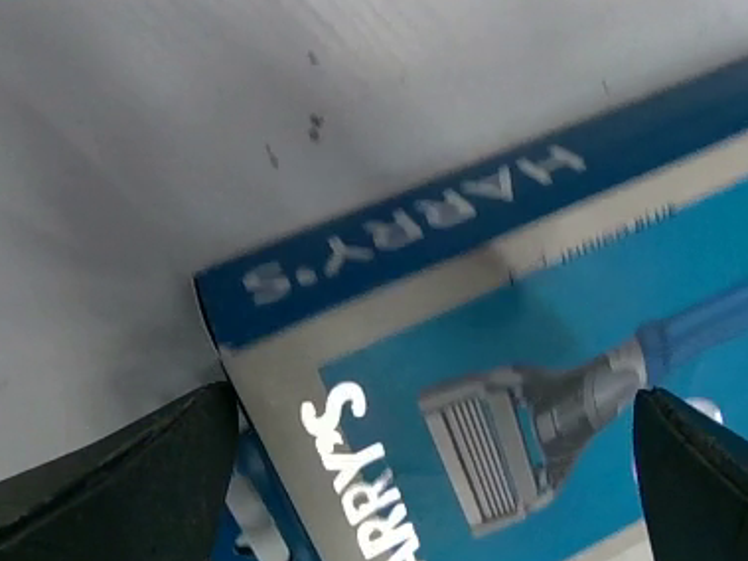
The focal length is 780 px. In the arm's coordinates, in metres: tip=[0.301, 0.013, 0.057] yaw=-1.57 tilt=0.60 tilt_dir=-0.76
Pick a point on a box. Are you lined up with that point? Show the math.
Box: pixel (733, 241)
Where the gripper would land if lowered vertically: (426, 386)
Error right in the image ~ 0.076 m
Error up in the image ~ 0.018 m
Image right, in the arm's axes = (cos(yaw), sin(yaw)) = (cos(-1.57), sin(-1.57)) = (0.001, -1.000)
Image up, in the arm's axes = (-sin(yaw), cos(yaw)) = (1.000, 0.001)
Move = error right * image right + error up * image up = 0.076 * (0.001, -1.000) + 0.018 * (1.000, 0.001) = (0.018, -0.076) m
New position = tip + move = (0.301, 0.013) + (0.018, -0.076) = (0.319, -0.063) m
Length of the move = sqrt(0.018**2 + (-0.076)**2) = 0.078 m
Lined up (within 0.02 m)? 0.078 >= 0.02, so no
